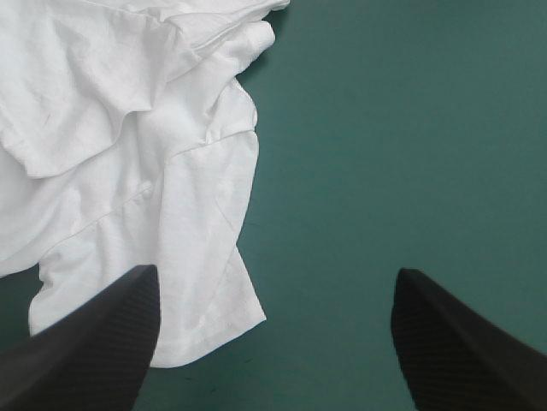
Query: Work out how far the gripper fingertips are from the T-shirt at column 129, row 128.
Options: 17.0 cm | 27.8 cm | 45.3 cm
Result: 27.8 cm
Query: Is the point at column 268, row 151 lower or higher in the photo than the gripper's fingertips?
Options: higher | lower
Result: higher
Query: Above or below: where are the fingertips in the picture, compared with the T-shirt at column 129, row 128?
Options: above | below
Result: below
